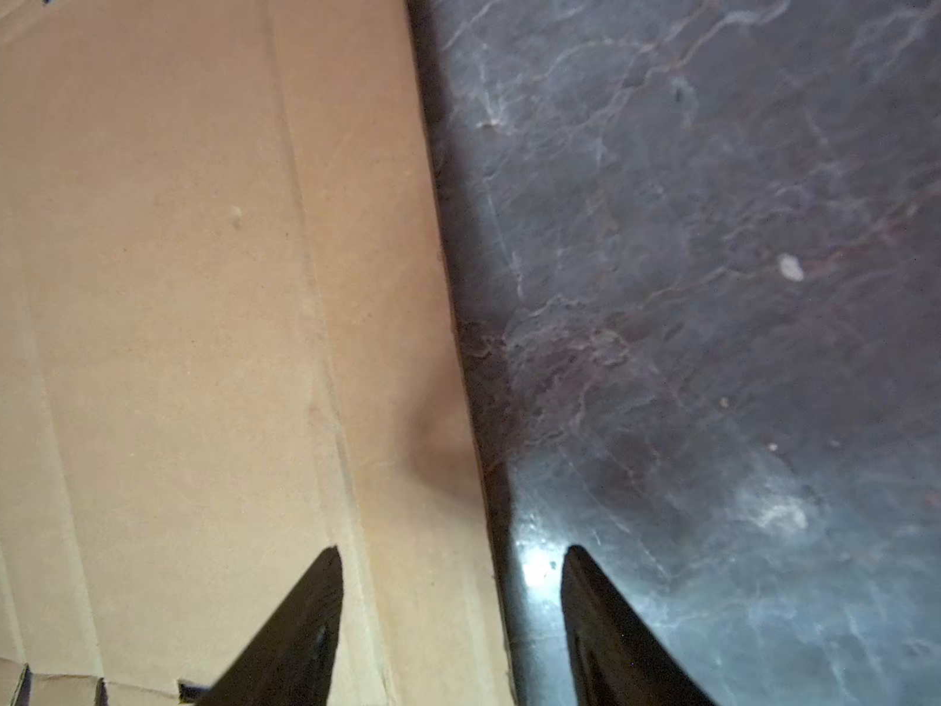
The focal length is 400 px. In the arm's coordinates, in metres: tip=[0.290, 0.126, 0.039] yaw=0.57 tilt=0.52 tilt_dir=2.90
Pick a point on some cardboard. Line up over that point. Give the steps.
Cardboard: pixel (177, 403)
Going straight down, the gripper lands at: (477, 511)
Gap right in the picture ~ -0.117 m
Gap up in the picture ~ 0.023 m
Picture right, in the arm's axes = (cos(yaw), sin(yaw)) = (cos(0.57), sin(0.57)) = (0.842, 0.540)
Picture up, in the arm's axes = (-sin(yaw), cos(yaw)) = (-0.540, 0.842)
Move = gap right * picture right + gap up * picture up = -0.117 * (0.842, 0.540) + 0.023 * (-0.540, 0.842) = (-0.111, -0.044) m
New position = tip + move = (0.290, 0.126) + (-0.111, -0.044) = (0.179, 0.082) m
Distance to move = sqrt((-0.111)**2 + (-0.044)**2) = 0.119 m
Already lined up (within 0.02 m)? 0.119 >= 0.02, so no
